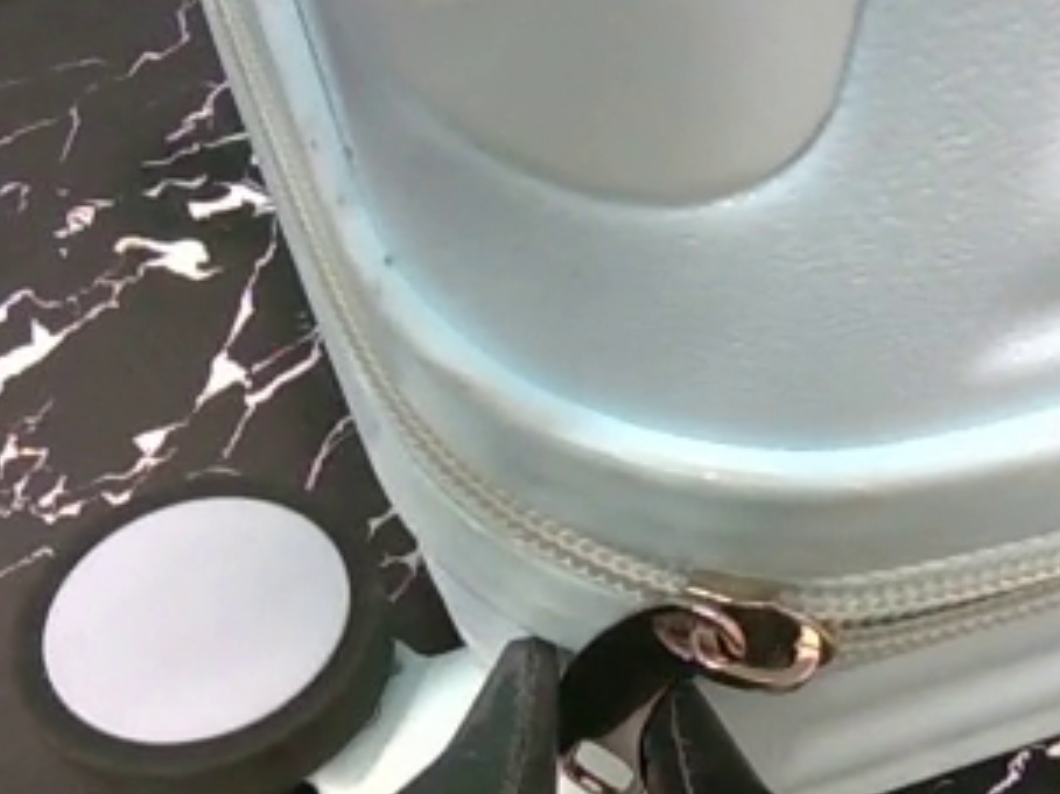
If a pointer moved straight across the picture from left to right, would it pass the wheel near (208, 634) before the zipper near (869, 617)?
yes
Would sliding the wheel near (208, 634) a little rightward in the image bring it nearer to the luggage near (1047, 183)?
yes
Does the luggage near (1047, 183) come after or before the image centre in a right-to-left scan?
before
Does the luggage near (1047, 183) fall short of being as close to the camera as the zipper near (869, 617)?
no
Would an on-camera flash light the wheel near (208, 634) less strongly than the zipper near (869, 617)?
yes
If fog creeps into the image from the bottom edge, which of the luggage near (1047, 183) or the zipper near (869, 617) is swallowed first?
the zipper
